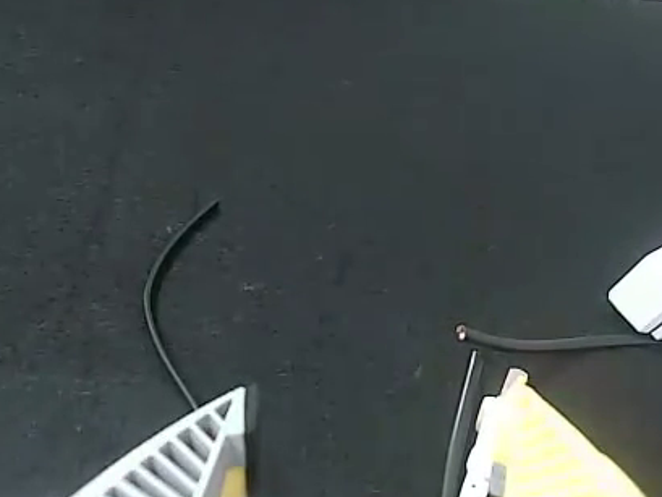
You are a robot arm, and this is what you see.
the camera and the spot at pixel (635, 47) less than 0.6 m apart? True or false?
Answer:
True.
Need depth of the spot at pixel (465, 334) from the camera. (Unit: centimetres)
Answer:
Maybe 26.9 cm.
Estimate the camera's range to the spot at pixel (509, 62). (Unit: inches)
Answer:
Its depth is about 14.7 in.
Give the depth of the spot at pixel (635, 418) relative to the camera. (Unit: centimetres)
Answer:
That's 25.6 cm.
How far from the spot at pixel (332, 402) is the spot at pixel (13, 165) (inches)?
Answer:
Just about 6.5 in.
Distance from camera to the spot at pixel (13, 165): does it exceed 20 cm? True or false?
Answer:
True.
